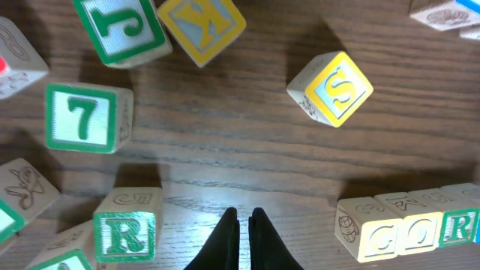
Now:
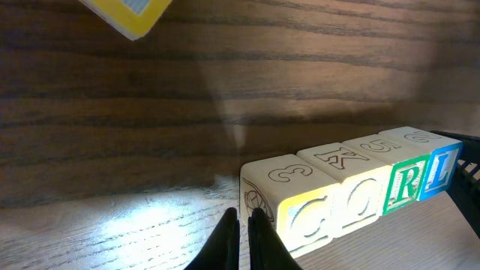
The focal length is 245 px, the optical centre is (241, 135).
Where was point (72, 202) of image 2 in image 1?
[268, 192]
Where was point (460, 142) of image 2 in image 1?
out of view
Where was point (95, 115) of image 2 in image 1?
[289, 152]
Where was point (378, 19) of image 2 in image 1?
[452, 109]
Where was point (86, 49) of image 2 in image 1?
[294, 122]
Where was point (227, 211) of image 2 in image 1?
on the gripper
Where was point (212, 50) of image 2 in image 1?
[347, 125]
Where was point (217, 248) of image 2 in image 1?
on the gripper
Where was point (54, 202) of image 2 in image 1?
[262, 190]
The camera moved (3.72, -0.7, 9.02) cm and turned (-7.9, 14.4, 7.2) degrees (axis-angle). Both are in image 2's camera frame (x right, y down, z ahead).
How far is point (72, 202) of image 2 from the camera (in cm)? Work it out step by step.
Same point in image 1: (268, 192)
Lens distortion: small
Without the rotation = (268, 192) rotated by (7.9, -14.4, -7.2) degrees = (211, 157)
Shift in x = 211 - 72 = 139 px
Pixels from centre = 211 - 241 = -30 px
Depth = (focal length * move right - pixels from centre * move ahead) / shift = (245 * 3.72 - (-30) * 9.02) / 139 = (911.4 - (-270.6)) / 139 = 1182 / 139 = 8.5 cm
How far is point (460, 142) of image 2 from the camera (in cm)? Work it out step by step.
Same point in image 1: out of view, so can't triangulate
Estimated depth ≈ 12.9 cm
